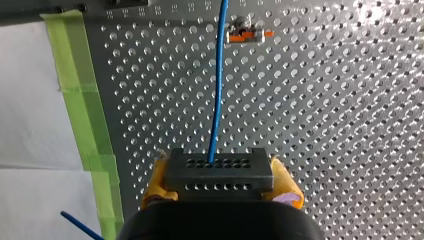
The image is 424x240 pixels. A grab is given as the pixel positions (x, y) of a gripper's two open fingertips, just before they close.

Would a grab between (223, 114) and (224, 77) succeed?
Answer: No

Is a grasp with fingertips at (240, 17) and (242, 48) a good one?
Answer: Yes

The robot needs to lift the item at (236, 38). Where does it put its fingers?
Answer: [[240, 54], [243, 9]]

